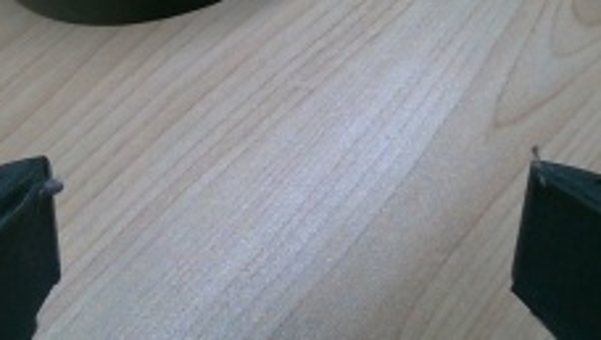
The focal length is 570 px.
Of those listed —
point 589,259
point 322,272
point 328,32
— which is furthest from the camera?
point 328,32

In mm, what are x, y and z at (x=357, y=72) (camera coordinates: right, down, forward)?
(16, -29, 172)

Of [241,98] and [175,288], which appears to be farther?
[241,98]

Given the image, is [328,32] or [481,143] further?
[328,32]

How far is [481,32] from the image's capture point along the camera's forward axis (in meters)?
0.18

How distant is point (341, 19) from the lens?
185 mm

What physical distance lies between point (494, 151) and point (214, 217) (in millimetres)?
74

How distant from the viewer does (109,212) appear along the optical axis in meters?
0.15

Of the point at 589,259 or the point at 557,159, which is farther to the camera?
the point at 557,159

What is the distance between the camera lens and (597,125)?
0.507 ft

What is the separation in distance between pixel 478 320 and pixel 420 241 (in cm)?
2.2

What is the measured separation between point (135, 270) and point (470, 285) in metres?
0.08

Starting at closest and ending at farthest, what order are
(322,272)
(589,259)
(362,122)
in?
1. (589,259)
2. (322,272)
3. (362,122)

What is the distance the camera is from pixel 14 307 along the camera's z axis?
0.257ft

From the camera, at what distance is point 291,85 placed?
0.564 ft

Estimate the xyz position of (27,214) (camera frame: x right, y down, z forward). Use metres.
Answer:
(-0.041, 0.007, 0.082)

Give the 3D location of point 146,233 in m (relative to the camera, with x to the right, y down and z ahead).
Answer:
(-0.041, 0.017, 0.148)

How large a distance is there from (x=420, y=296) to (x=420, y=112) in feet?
0.17

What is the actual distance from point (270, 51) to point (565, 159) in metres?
0.09

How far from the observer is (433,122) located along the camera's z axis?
0.523 ft

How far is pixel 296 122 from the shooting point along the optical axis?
164 millimetres

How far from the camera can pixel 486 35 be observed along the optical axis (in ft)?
0.57
